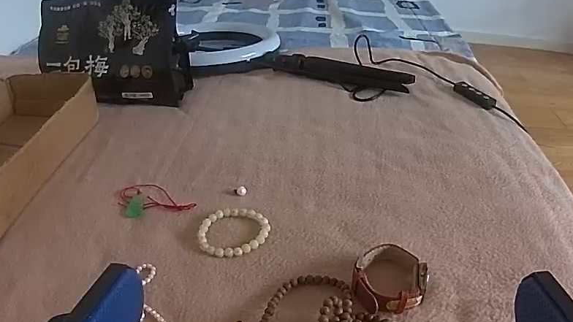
Does the brown watch appear somewhere other than left of the photo's centre? Yes
To centre the brown watch in the next shot, should the wrist yaw left or right? Right
